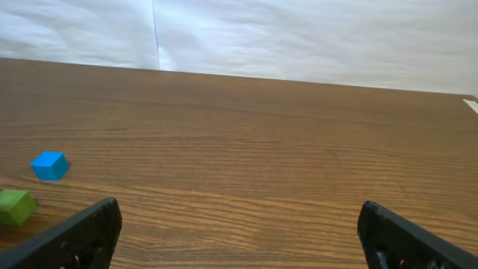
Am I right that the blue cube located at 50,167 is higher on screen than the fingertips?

yes

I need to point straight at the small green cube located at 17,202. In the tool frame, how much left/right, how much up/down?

23.9 cm to the left; 11.1 cm down

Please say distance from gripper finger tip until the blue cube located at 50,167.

31.4 cm

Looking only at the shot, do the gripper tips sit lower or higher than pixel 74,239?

higher

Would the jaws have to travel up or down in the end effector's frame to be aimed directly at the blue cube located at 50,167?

down

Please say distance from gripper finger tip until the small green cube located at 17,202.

28.9 cm

